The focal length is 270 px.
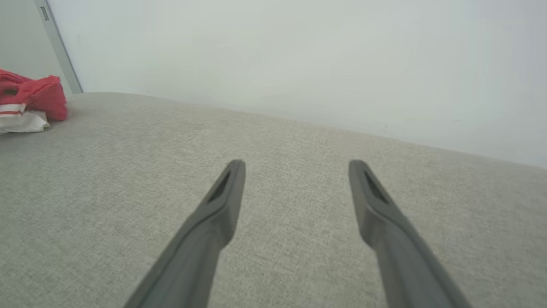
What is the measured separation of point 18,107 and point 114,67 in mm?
507

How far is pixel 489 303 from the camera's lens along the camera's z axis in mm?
135

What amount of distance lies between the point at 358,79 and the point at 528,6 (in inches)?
9.95

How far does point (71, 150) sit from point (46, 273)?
0.606ft

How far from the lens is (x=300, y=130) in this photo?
1.141 ft

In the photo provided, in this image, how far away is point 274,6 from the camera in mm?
481

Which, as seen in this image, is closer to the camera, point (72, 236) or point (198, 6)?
point (72, 236)

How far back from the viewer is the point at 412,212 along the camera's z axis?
200 millimetres

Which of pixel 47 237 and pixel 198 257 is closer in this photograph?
pixel 198 257

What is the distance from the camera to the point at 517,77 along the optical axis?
35.1cm

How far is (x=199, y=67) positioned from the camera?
634 millimetres

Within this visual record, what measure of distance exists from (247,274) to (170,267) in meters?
0.108

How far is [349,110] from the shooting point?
50.1 cm

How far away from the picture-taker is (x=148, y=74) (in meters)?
0.733

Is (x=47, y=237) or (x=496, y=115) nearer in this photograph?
(x=47, y=237)

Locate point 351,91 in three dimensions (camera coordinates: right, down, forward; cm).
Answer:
(14.7, -11.9, 48.3)

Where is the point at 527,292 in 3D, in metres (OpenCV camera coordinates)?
(0.151, 0.083, 0.138)

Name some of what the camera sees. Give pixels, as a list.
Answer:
- garment [0, 102]
